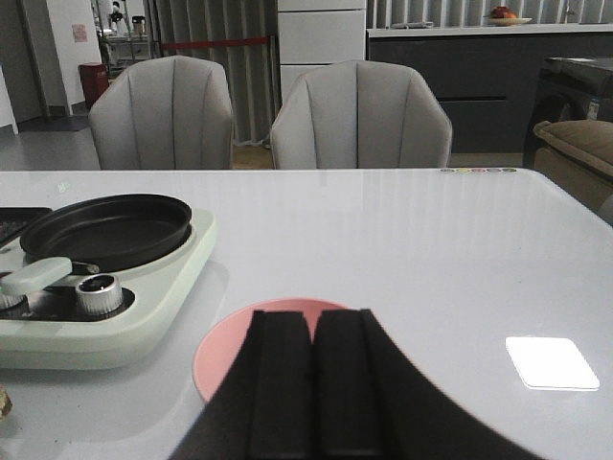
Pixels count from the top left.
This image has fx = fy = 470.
So how far away from us is the surface at (112, 179) in this picture?
A. 904 mm
B. 1730 mm
C. 6333 mm
D. 3310 mm
Answer: A. 904 mm
what's the real distance the surface at (602, 350) to the surface at (77, 269)
A. 231 mm
B. 952 mm
C. 469 mm
Answer: C. 469 mm
What's the depth to the surface at (348, 157)?
A. 1343 mm
B. 2178 mm
Answer: A. 1343 mm
Give me the difference in range between the surface at (269, 231) and the surface at (602, 350), the first being farther.
A. 459 mm
B. 251 mm
Answer: B. 251 mm
Depth to the surface at (48, 411), please.
A. 362 mm
B. 198 mm
Answer: A. 362 mm
Would you say the surface at (595, 298) sits under 300 mm away from the camera?
A. No
B. Yes
Answer: A. No
I'm checking: the surface at (77, 269) further than 200 mm from the camera?
A. No
B. Yes
Answer: B. Yes
